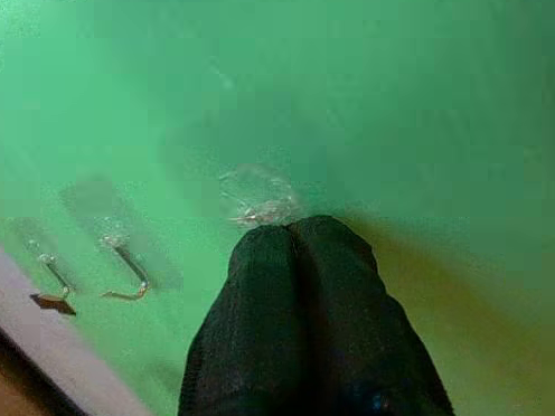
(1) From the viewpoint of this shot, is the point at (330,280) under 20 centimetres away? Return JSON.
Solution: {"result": true}
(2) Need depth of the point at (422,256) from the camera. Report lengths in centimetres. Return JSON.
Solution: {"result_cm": 9.2}
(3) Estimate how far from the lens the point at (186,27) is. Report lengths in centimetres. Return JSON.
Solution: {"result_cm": 9.0}
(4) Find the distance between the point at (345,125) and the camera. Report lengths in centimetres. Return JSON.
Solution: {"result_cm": 8.3}
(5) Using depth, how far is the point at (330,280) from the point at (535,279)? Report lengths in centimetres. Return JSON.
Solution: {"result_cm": 3.6}
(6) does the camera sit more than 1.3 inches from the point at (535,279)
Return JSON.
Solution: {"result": true}
